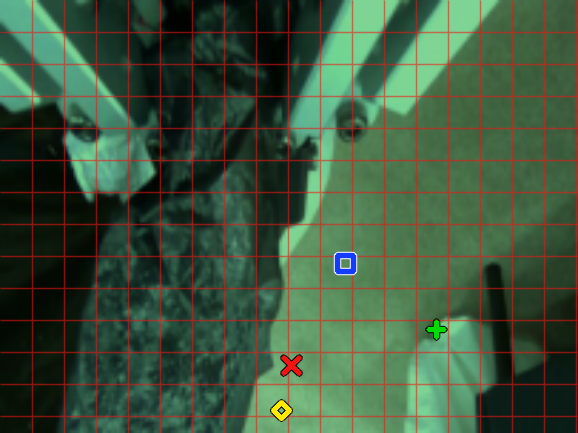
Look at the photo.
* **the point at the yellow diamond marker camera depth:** 113 centimetres.
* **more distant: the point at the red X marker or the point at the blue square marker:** The point at the red X marker.
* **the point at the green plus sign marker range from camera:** 68 centimetres.
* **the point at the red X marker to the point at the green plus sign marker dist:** 43 centimetres.
